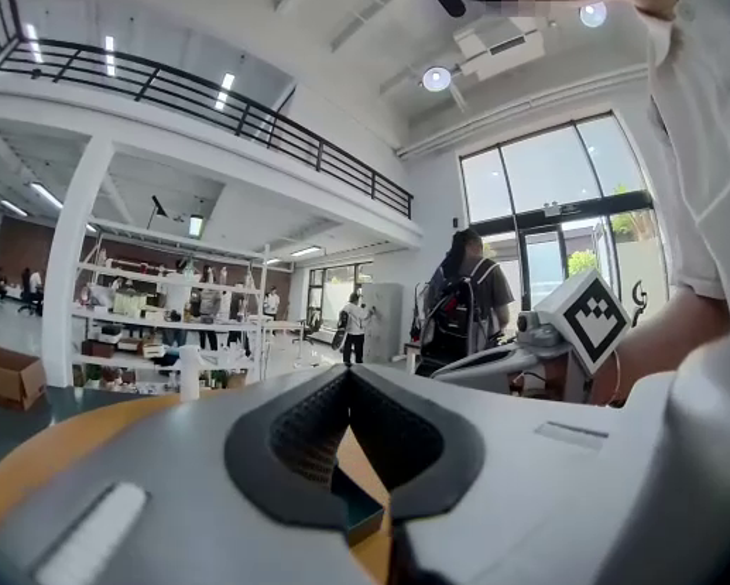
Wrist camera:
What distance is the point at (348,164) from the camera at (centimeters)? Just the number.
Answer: 329.5
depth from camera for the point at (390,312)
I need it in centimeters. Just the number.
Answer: 463.5
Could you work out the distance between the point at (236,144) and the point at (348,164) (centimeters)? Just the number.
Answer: 202.1
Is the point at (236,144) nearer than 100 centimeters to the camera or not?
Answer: no
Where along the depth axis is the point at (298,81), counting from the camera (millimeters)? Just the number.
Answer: 2526
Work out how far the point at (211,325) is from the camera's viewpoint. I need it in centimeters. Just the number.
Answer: 184.0
